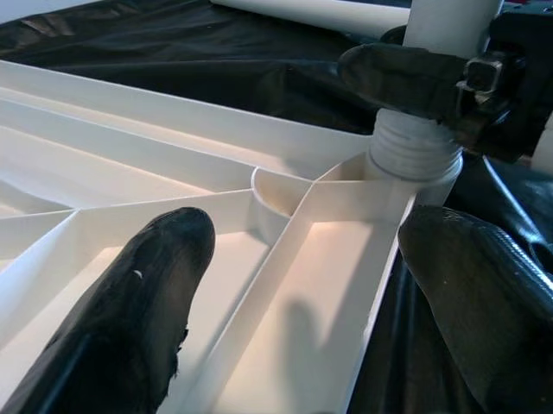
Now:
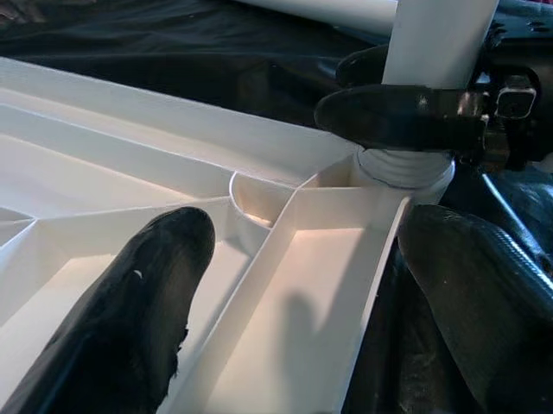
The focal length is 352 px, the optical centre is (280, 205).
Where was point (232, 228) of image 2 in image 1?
[252, 220]
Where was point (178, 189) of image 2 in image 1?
[199, 183]
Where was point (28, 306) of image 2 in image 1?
[69, 288]
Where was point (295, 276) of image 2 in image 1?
[313, 263]
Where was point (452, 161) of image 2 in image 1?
[459, 154]
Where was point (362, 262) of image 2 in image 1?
[375, 251]
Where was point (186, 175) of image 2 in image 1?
[209, 172]
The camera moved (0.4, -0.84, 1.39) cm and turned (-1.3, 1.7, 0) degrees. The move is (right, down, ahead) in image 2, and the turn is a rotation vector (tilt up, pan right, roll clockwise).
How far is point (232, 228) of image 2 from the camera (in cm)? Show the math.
Match in image 1: (252, 220)
Lens distortion: small
Without the rotation = (252, 220) rotated by (1.3, -1.7, 0) degrees = (241, 212)
Disparity in y = 212 − 228 = -16 px
Pixels from centre = 212 − 205 = 7 px
Depth = (focal length × move down − pixels from centre × move ahead) ÷ disparity = (352 × (-0.84) − 7 × 1.39) ÷ (-16) = (-295.68 − 9.73) ÷ (-16) = -305.41 ÷ (-16) = 19.1 cm
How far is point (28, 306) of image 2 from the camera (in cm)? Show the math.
Match in image 1: (69, 288)
Lens distortion: small
Without the rotation = (69, 288) rotated by (1.3, -1.7, 0) degrees = (56, 281)
Disparity in x = 56 − 28 = 28 px
Pixels from centre = 56 − 280 = -224 px
Depth = (focal length × move right − pixels from centre × move ahead) ÷ disparity = (352 × 0.4 − (-224) × 1.39) ÷ 28 = (140.8 − (-311.36)) ÷ 28 = 452.16 ÷ 28 = 16.1 cm
